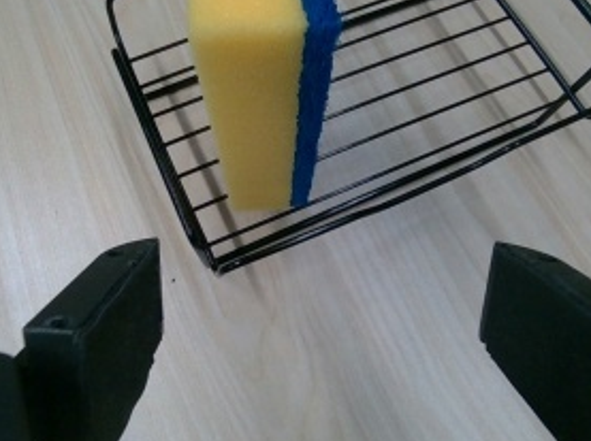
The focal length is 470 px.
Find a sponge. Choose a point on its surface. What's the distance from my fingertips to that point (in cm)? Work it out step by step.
Where the fingertips would meet: pixel (313, 258), depth ≈ 11.2 cm
Sponge: pixel (263, 18), depth ≈ 10.0 cm
Ahead = object depth − fingertip depth = 10.0 − 11.2 = -1.2 cm
Right of the fingertips ≈ -1.2 cm
Down from the fingertips ≈ -5.3 cm
Total distance = √(ahead² + right² + down²) = √((-1.2)² + (-1.2)² + (-5.3)²) = 5.6 cm
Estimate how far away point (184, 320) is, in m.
0.222
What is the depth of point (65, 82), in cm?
26.6
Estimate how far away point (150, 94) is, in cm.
26.1
